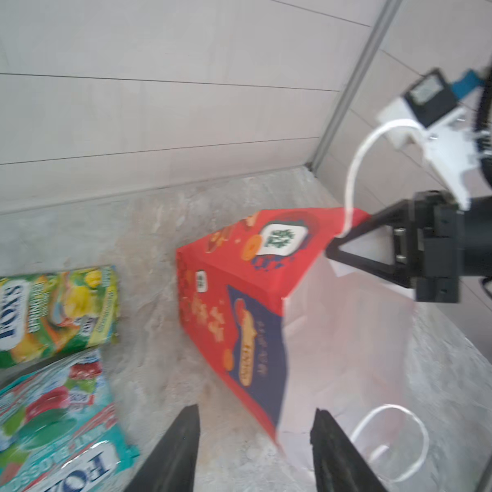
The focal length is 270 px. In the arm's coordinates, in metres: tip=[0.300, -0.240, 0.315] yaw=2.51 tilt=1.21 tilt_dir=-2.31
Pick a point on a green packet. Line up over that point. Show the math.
Green packet: pixel (53, 311)
Going straight down, the gripper lands at: (180, 488)
Error right in the picture ≈ -0.191 m
Error up in the picture ≈ 0.159 m
Picture right, in the arm's axes = (cos(yaw), sin(yaw)) = (cos(2.51), sin(2.51)) = (-0.807, 0.590)
Picture up, in the arm's axes = (-sin(yaw), cos(yaw)) = (-0.590, -0.807)
Move = error right * picture right + error up * picture up = -0.191 * (-0.807, 0.590) + 0.159 * (-0.590, -0.807) = (0.060, -0.241) m
Goal = tip + move = (0.300, -0.240) + (0.060, -0.241) = (0.360, -0.481) m
Distance to move = sqrt(0.060^2 + (-0.241)^2) = 0.248 m
Lined up before moving (within 0.02 m)? 0.248 >= 0.02, so no
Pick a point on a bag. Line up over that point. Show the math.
Bag: pixel (269, 332)
Going straight down, the gripper lands at: (180, 488)
Error right in the picture ≈ 0.032 m
Error up in the picture ≈ 0.070 m
Picture right, in the arm's axes = (cos(yaw), sin(yaw)) = (cos(2.51), sin(2.51)) = (-0.807, 0.590)
Picture up, in the arm's axes = (-sin(yaw), cos(yaw)) = (-0.590, -0.807)
Move = error right * picture right + error up * picture up = 0.032 * (-0.807, 0.590) + 0.070 * (-0.590, -0.807) = (-0.067, -0.038) m
Goal = tip + move = (0.300, -0.240) + (-0.067, -0.038) = (0.233, -0.278) m
Distance to move = sqrt((-0.067)^2 + (-0.038)^2) = 0.077 m
Lined up before moving (within 0.02 m)? 0.077 >= 0.02, so no
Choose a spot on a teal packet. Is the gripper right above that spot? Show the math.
Teal packet: pixel (56, 445)
Going straight down, the gripper lands at: (180, 488)
Error right in the picture ≈ -0.132 m
Error up in the picture ≈ 0.028 m
Picture right, in the arm's axes = (cos(yaw), sin(yaw)) = (cos(2.51), sin(2.51)) = (-0.807, 0.590)
Picture up, in the arm's axes = (-sin(yaw), cos(yaw)) = (-0.590, -0.807)
Move = error right * picture right + error up * picture up = -0.132 * (-0.807, 0.590) + 0.028 * (-0.590, -0.807) = (0.090, -0.100) m
Goal = tip + move = (0.300, -0.240) + (0.090, -0.100) = (0.390, -0.340) m
Distance to move = sqrt(0.090^2 + (-0.100)^2) = 0.135 m
Lined up (within 0.02 m)? 0.135 >= 0.02, so no
